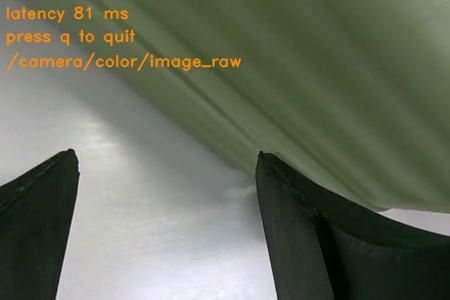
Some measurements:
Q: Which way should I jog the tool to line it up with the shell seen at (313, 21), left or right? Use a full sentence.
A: Horizontally, the shell seen at (313, 21) is offset from the gripper to the right.
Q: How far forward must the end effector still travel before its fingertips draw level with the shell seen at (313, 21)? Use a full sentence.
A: Depth-wise, along the approach, the shell seen at (313, 21) lies in front of the fingers by 41 mm.
